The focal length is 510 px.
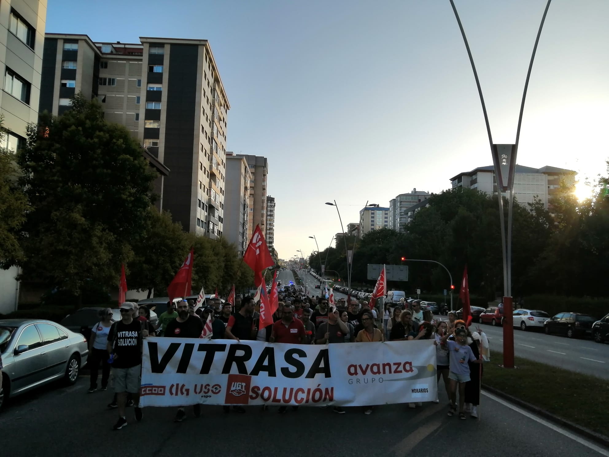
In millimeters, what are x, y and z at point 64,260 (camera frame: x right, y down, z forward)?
(-9416, 1268, 19875)

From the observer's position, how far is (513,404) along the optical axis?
9.47 metres

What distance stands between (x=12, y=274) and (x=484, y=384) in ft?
76.5

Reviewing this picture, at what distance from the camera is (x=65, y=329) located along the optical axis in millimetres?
10602

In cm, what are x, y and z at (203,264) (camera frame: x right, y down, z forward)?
(-756, 270, 3794)

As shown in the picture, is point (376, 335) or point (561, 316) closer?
point (376, 335)

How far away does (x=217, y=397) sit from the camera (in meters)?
7.86

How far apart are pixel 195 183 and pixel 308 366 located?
53.4 metres

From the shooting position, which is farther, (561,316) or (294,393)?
(561,316)

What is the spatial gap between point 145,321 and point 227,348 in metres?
2.26

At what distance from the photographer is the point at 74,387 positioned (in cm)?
1030

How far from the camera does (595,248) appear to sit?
39.0 metres

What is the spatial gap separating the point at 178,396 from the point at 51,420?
187 cm

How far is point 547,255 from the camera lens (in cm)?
4519

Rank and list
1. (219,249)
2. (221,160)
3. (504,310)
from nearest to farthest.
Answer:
(504,310) → (219,249) → (221,160)

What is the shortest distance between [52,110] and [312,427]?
6055cm

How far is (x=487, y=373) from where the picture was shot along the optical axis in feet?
40.6

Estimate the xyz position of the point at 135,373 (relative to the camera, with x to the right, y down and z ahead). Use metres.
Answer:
(-2.49, 2.13, 7.47)

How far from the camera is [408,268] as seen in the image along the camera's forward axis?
225 feet

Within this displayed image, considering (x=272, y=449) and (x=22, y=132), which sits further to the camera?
(x=22, y=132)

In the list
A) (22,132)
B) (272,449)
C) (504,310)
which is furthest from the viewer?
(22,132)

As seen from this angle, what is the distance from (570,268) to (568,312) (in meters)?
6.13

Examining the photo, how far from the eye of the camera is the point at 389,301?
56.4 m
